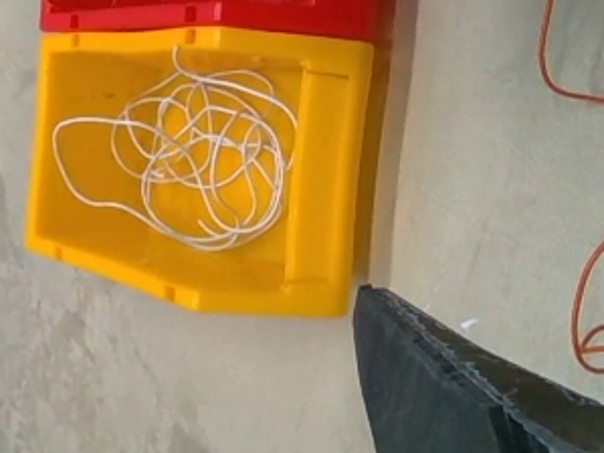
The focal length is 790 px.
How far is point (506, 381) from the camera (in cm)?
9.8
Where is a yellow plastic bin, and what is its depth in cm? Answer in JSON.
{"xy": [295, 272], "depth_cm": 33.9}
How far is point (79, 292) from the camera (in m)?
0.535
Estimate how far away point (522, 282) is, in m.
0.310
